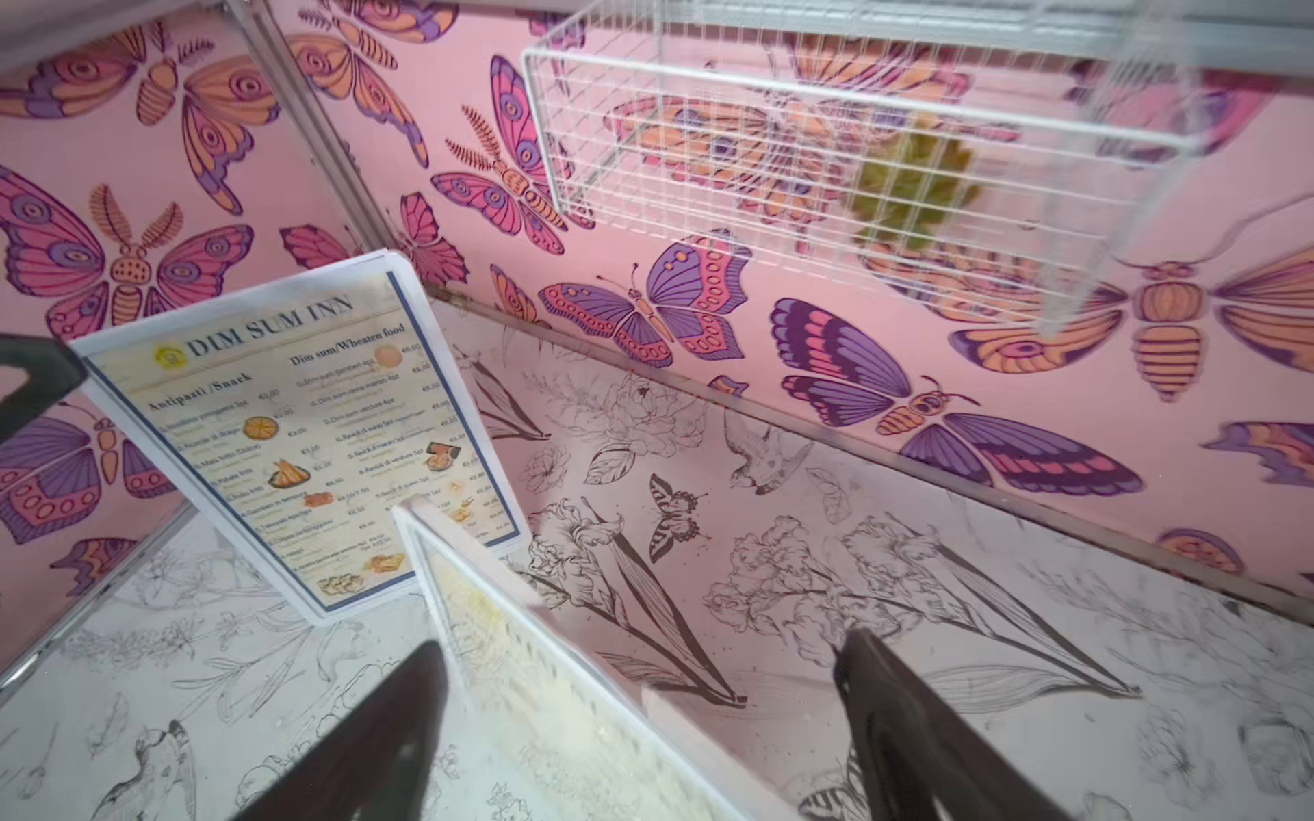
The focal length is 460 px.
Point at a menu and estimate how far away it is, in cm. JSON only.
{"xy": [289, 395], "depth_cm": 35.9}
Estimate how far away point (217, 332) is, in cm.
32.3
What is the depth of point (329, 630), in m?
0.475
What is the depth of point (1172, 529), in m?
0.458
